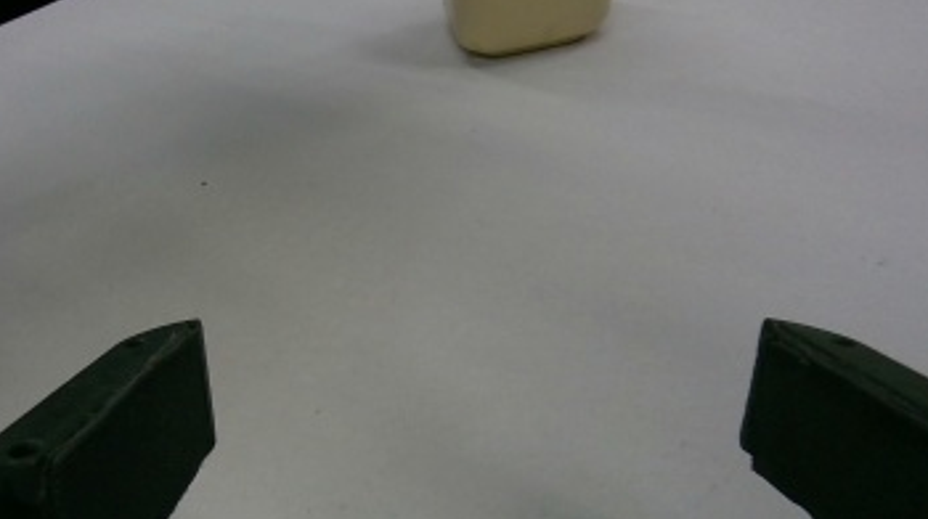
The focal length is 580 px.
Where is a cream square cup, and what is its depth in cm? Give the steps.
Position in the image: (510, 17)
Edges: (449, 19), (603, 19)
Size in the image = 603 - 449 = 154 px
Real size: about 7.8 cm
Distance = focal length * real size / size in the image = 580 * 7.8 / 154 = 29.4 cm
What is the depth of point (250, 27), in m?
0.393
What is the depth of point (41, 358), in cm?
20.5
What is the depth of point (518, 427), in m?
0.158
